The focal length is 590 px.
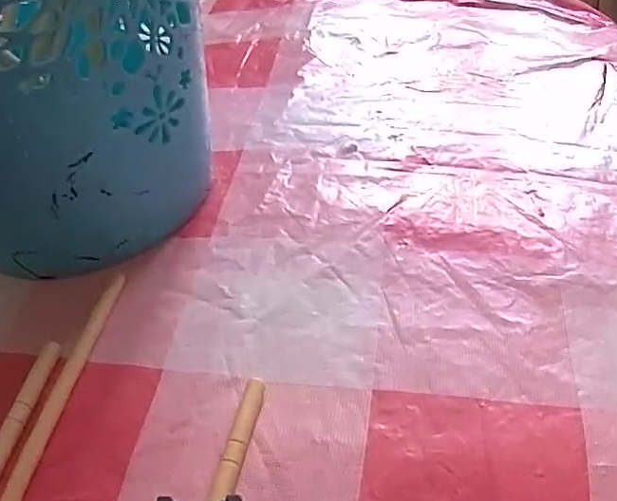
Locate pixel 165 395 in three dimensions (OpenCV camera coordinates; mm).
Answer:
(-37, 38, 147)

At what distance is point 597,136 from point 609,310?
10.4 centimetres

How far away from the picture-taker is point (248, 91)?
0.27m

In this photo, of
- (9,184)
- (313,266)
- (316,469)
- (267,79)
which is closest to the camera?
(316,469)

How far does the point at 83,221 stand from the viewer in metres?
0.17

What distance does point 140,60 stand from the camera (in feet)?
0.51

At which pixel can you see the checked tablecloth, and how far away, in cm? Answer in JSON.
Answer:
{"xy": [482, 272], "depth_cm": 17.6}

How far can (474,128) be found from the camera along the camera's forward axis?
0.779 ft

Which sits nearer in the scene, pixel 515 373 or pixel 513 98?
pixel 515 373

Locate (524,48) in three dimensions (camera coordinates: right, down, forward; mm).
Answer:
(121, -114, 294)

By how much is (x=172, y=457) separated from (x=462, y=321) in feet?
0.29

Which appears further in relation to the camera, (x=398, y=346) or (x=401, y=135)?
(x=401, y=135)

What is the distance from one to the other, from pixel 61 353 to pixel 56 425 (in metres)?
0.03

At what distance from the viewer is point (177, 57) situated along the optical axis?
0.17 meters

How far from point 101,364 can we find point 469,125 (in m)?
0.17

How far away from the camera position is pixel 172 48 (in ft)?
0.54

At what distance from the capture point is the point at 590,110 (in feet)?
0.81

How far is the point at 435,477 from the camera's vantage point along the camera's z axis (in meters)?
0.13

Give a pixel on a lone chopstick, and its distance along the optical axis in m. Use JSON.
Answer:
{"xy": [235, 443], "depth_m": 0.135}
